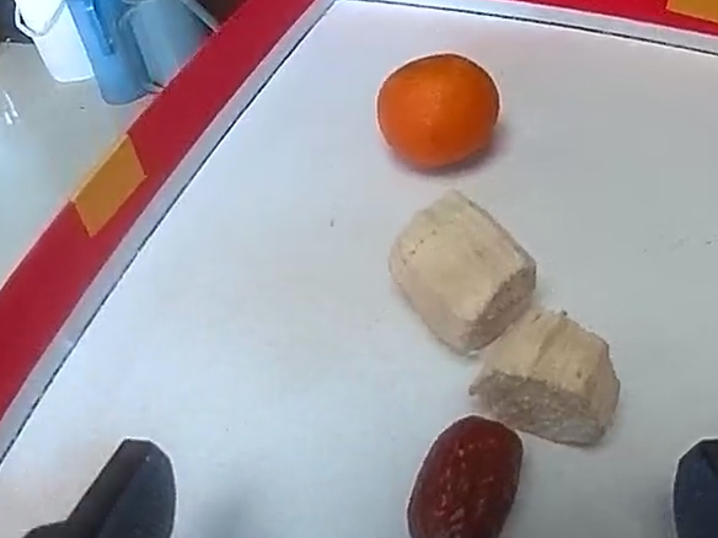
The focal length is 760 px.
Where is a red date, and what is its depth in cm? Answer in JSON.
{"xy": [465, 488], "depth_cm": 12.3}
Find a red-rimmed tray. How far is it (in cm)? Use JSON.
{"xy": [237, 37], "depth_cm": 21.7}
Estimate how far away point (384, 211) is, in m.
0.19
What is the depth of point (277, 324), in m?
0.17
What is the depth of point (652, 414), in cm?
14.7
